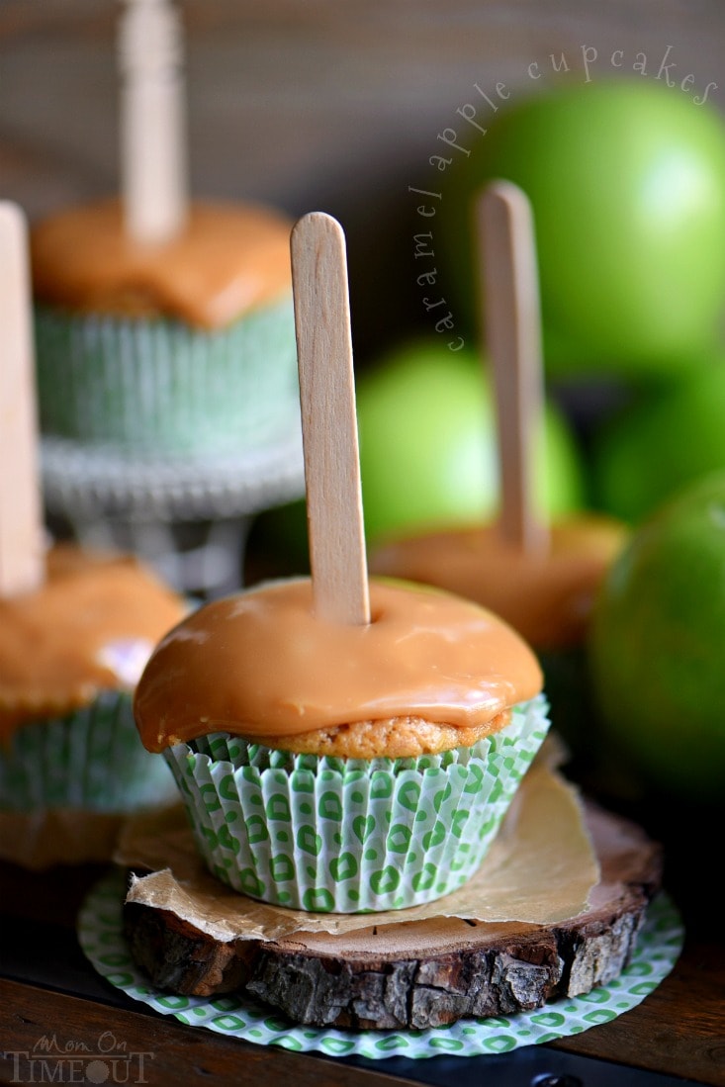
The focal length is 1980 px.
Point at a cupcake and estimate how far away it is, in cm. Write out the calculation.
Position in the image: (342, 740)
Opposite edges: (140, 734), (538, 747)
Apparent size = √((538 − 140)² + (747 − 734)²) = 398 px
Physical size ≈ 7.3 cm
Distance from the camera = focal length × physical size / apparent size = 1980 × 7.3 / 398 = 36.3 cm
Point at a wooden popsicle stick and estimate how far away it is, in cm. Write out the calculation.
Position in the image: (329, 420)
Opposite edges: (314, 212), (346, 623)
Apparent size = √((346 − 314)² + (623 − 212)²) = 412 px
Physical size ≈ 7.5 cm
Distance from the camera = focal length × physical size / apparent size = 1980 × 7.5 / 412 = 36.0 cm
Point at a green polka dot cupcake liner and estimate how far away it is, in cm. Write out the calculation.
Position in the image: (350, 816)
Opposite edges: (194, 830), (509, 800)
Apparent size = √((509 − 194)² + (830 − 800)²) = 316 px
Physical size ≈ 5.9 cm
Distance from the camera = focal length × physical size / apparent size = 1980 × 5.9 / 316 = 37.0 cm
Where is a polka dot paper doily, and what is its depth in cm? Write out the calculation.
Position in the image: (378, 1041)
Opposite edges: (91, 963), (639, 1002)
Apparent size = √((639 − 91)² + (1002 − 963)²) = 549 px
Physical size ≈ 10.1 cm
Distance from the camera = focal length × physical size / apparent size = 1980 × 10.1 / 549 = 36.4 cm
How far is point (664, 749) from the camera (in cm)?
41.9
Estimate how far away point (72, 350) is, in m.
0.547
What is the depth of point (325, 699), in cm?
35.3
